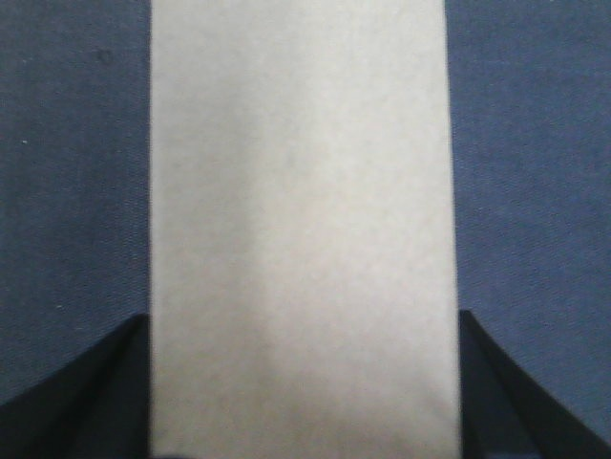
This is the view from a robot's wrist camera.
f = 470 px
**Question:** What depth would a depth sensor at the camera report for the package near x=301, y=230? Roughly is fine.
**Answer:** 3 inches

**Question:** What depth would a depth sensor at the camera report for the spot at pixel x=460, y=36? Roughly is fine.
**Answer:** 10 inches

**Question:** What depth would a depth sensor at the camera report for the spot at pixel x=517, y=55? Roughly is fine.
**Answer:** 10 inches

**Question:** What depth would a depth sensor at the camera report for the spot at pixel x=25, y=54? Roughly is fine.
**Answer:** 10 inches

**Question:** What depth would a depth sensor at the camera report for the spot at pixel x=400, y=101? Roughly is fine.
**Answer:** 3 inches

